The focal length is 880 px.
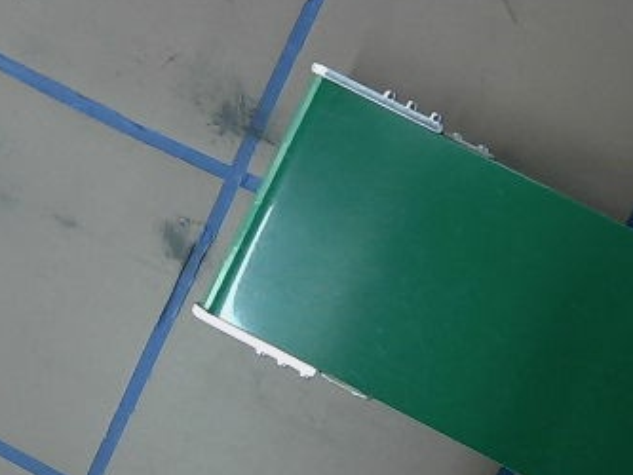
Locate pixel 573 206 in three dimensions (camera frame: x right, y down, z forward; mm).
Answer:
(140, -17, 476)

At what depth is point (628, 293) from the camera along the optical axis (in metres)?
0.47

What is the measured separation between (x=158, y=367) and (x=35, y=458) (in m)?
0.11

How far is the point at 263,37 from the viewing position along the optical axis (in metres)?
0.57

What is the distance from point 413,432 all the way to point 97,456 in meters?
0.21

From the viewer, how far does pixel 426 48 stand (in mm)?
556

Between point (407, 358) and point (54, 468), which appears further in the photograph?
point (54, 468)

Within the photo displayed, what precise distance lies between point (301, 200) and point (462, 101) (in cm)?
13.3

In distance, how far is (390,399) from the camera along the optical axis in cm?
49.3

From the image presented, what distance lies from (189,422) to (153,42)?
252mm

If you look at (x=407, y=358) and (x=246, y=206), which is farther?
(x=246, y=206)

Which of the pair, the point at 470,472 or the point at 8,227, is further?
the point at 8,227

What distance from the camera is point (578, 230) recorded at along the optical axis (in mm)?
476

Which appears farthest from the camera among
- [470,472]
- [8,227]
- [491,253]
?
[8,227]

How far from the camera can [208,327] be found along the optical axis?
1.906ft

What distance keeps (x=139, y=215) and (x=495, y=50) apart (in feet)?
0.83

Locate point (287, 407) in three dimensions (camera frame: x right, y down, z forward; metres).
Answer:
(-0.019, 0.111, 0.575)

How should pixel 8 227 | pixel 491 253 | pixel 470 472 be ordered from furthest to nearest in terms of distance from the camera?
pixel 8 227 > pixel 470 472 > pixel 491 253

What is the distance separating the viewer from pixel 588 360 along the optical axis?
0.48 metres

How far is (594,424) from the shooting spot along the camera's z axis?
1.569ft

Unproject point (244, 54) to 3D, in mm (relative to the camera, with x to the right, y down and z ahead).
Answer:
(-47, -119, 572)

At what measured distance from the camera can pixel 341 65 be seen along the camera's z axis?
56.4cm

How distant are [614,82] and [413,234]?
17.0 cm
